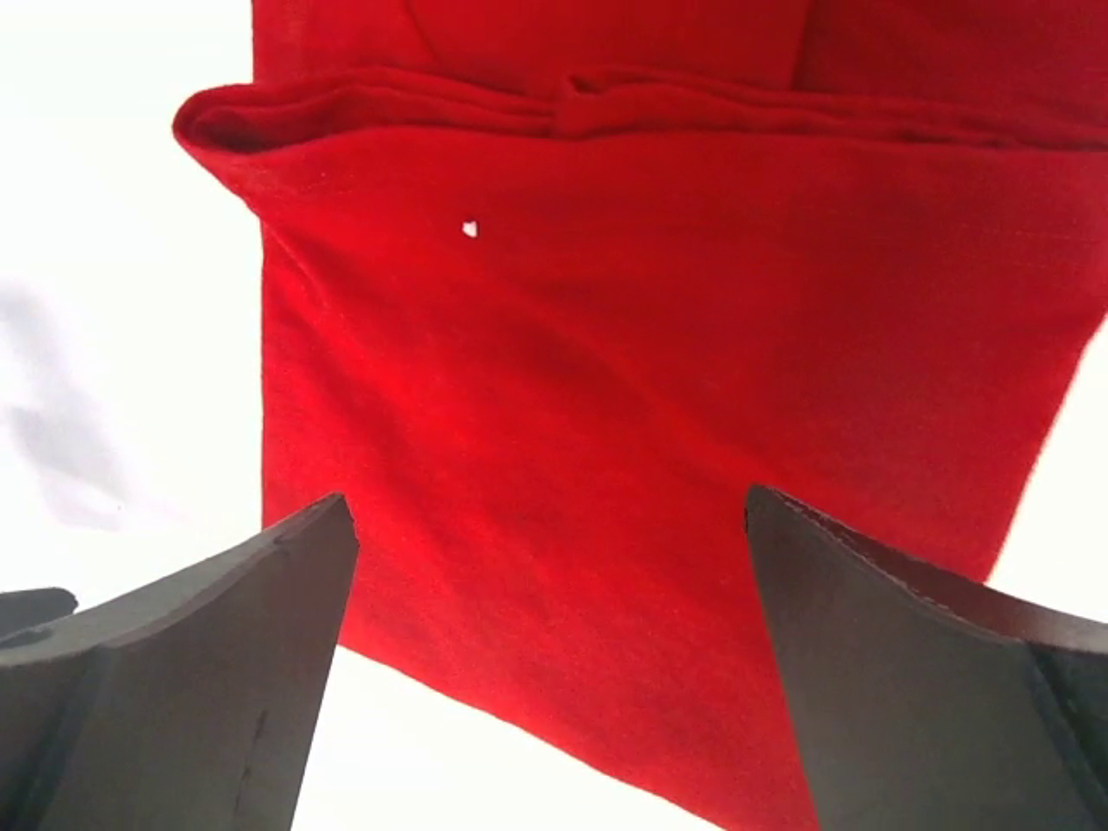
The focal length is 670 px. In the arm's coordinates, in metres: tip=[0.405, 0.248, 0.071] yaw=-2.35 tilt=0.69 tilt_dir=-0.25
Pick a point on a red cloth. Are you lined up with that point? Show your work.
Red cloth: at (658, 381)
Spot straight below the gripper: (626, 432)
Error right in the image ≈ 0.010 m
Error up in the image ≈ 0.017 m
Image right, in the arm's axes = (cos(yaw), sin(yaw)) = (cos(-2.35), sin(-2.35)) = (-0.703, -0.711)
Image up, in the arm's axes = (-sin(yaw), cos(yaw)) = (0.711, -0.703)
Move = error right × image right + error up × image up = 0.010 × (-0.703, -0.711) + 0.017 × (0.711, -0.703) = (0.005, -0.019) m
Goal = tip + move = (0.405, 0.248) + (0.005, -0.019) = (0.410, 0.229) m
Length of the move = √(0.005² + (-0.019)²) = 0.01965 m
Lined up (within 0.02 m)? 0.01965 < 0.02, so yes
